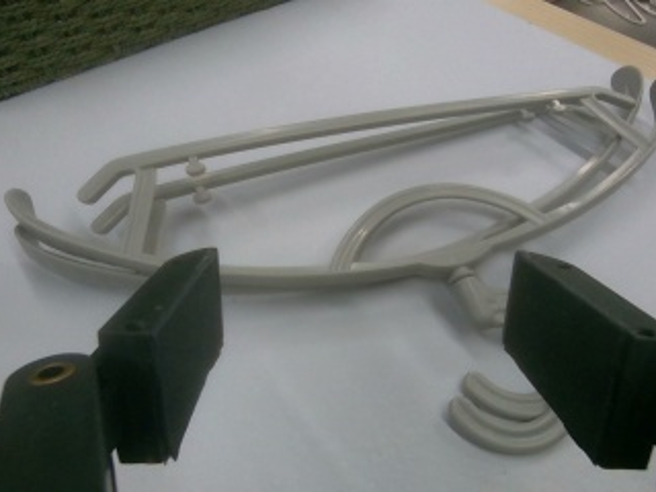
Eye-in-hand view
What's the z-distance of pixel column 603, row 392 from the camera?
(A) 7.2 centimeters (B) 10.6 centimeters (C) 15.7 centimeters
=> (A) 7.2 centimeters
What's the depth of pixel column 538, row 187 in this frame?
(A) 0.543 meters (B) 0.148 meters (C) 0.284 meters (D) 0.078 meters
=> (C) 0.284 meters
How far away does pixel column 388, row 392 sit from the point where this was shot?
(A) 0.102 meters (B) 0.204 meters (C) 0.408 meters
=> (B) 0.204 meters
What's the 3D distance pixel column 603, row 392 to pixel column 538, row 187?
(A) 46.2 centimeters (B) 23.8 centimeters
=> (B) 23.8 centimeters
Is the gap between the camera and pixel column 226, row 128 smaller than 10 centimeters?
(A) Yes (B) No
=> (B) No
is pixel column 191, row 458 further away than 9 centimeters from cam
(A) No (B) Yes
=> (B) Yes
